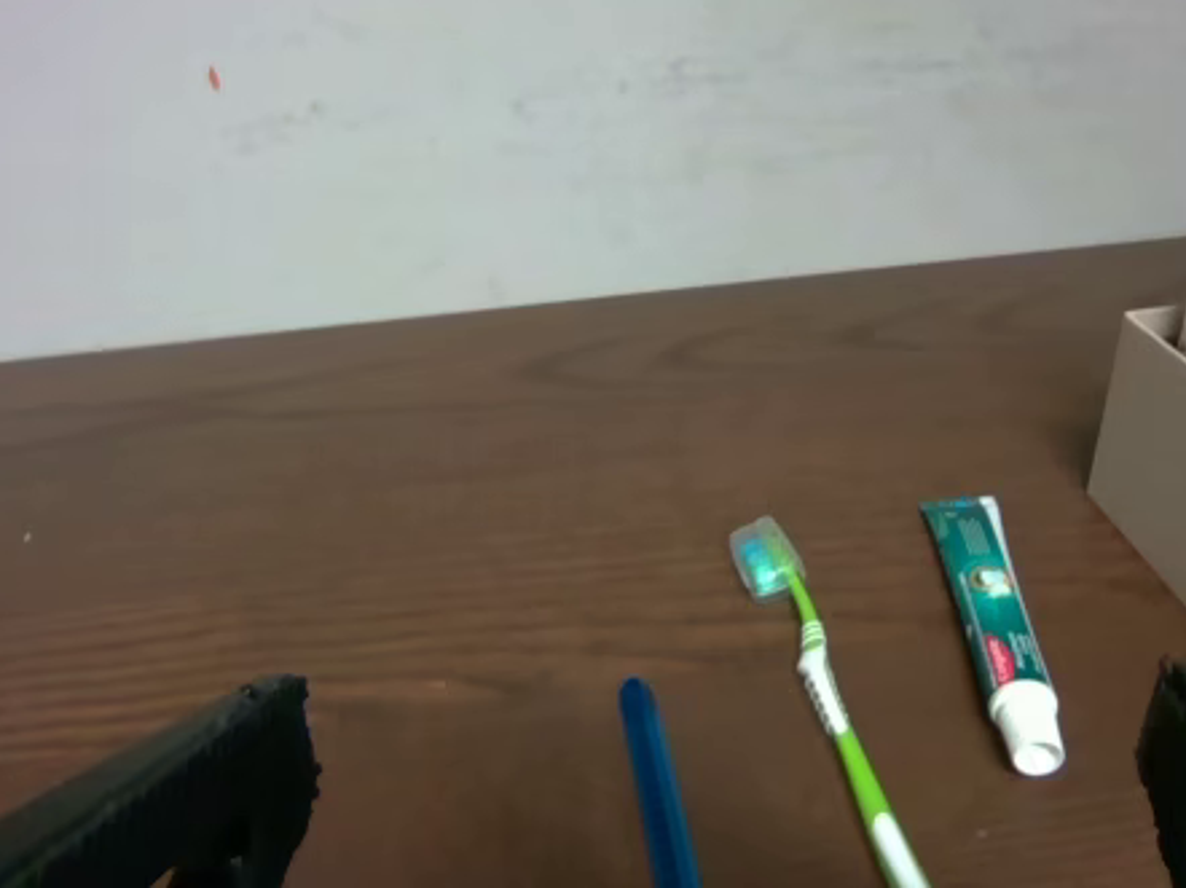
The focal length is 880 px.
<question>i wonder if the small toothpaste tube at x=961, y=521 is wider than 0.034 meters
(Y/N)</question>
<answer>N</answer>
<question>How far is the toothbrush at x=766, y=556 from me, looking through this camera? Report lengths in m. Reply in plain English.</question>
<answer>Around 0.363 meters.</answer>
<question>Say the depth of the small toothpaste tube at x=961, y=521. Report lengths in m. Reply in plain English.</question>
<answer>It's roughly 0.367 meters from the lens.</answer>
